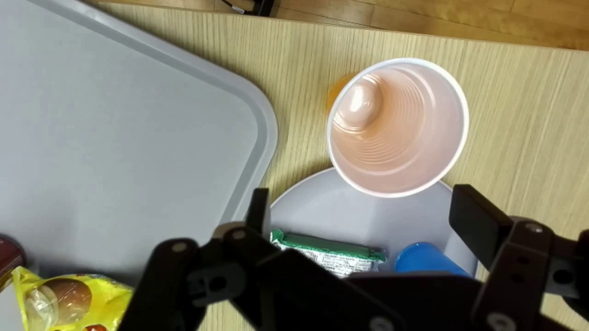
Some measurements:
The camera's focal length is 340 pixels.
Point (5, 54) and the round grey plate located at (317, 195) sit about 310mm from each other.
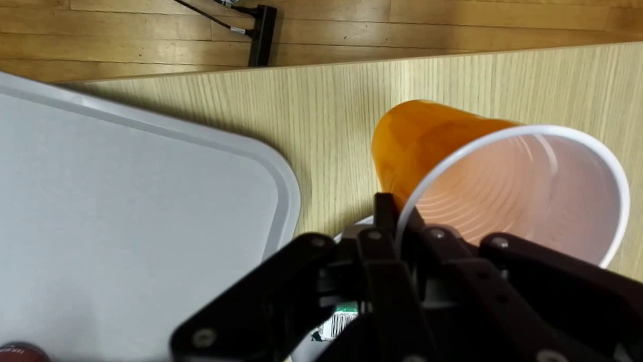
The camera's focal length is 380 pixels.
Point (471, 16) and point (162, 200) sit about 958mm from each other.
